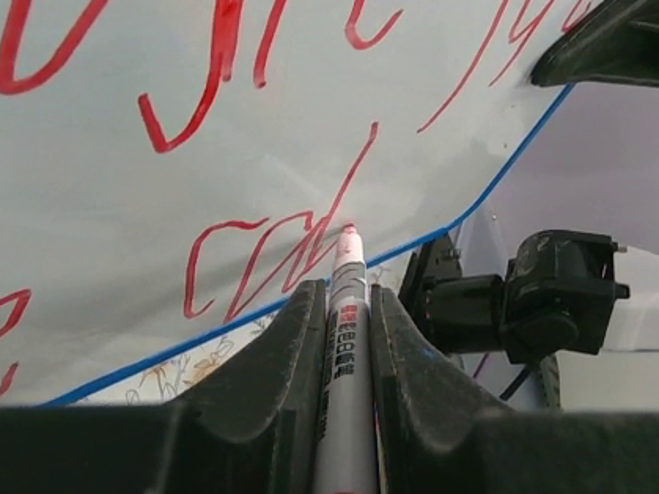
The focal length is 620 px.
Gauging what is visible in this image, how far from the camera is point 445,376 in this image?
0.088m

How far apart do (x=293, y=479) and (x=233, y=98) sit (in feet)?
0.250

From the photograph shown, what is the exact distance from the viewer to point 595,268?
1.394ft

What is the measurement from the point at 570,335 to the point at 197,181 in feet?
1.153

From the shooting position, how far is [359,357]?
4.47 inches

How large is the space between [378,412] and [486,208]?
68.2 cm

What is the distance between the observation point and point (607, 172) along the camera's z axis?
69.1 cm

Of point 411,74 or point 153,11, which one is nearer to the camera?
point 153,11

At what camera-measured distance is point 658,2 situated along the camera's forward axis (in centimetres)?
20.2

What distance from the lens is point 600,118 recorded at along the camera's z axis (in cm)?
65.5

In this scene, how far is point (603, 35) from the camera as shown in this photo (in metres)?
0.197

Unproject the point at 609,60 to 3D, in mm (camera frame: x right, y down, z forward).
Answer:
(103, -68, 219)

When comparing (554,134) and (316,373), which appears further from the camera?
(554,134)

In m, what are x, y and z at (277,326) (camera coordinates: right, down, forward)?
(-0.009, 0.014, 0.112)

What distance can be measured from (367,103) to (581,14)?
0.298 feet

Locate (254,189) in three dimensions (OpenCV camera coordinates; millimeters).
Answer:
(-18, -14, 153)

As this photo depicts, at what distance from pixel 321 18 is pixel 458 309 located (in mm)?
374

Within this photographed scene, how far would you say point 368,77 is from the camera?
14.5cm

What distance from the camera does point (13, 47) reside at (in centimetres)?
8.3

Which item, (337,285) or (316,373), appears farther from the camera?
(337,285)

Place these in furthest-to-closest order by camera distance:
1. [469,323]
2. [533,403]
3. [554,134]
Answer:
[533,403]
[554,134]
[469,323]

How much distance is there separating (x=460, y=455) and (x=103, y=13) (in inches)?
3.03

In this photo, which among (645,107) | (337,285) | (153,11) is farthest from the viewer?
(645,107)
